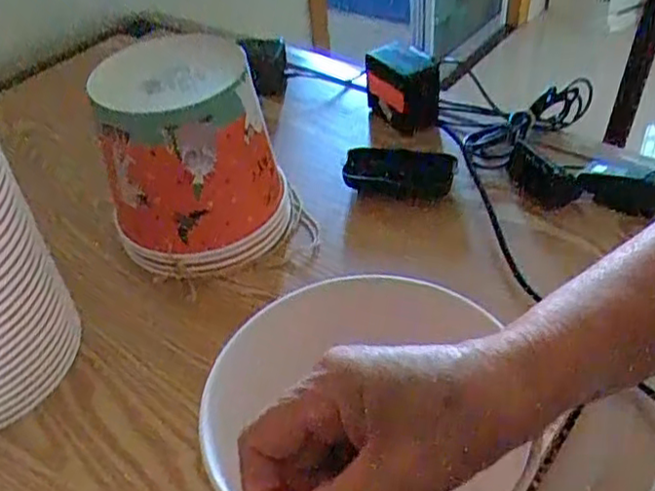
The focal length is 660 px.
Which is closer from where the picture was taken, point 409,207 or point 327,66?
point 409,207

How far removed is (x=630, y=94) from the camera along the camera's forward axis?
105.6 cm

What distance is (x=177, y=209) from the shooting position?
550 millimetres

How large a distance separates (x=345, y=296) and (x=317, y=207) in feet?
0.901

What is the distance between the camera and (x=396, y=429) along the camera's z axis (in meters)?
0.255

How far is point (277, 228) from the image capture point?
0.585 meters

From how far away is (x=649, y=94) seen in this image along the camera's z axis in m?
1.157

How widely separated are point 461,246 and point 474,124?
169mm

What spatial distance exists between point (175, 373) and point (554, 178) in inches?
14.64

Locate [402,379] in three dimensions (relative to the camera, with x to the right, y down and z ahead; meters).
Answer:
(0.029, 0.052, 0.255)

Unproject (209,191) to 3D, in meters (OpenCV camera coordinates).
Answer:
(-0.097, -0.044, 0.543)

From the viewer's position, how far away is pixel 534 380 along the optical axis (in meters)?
0.261

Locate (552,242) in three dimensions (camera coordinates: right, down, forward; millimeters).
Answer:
(198, -3, 583)

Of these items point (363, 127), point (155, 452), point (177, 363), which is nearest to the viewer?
point (155, 452)

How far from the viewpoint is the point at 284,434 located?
0.262m

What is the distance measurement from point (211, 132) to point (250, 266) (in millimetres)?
124

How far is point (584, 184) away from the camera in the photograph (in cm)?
58.0

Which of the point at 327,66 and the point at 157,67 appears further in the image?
the point at 327,66

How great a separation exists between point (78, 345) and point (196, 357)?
0.095 metres

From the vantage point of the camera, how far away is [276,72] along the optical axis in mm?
817

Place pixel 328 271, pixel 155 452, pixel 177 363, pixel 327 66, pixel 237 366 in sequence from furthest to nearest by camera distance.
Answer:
pixel 327 66, pixel 328 271, pixel 177 363, pixel 155 452, pixel 237 366

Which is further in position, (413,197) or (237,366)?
(413,197)

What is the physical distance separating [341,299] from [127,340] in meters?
0.244
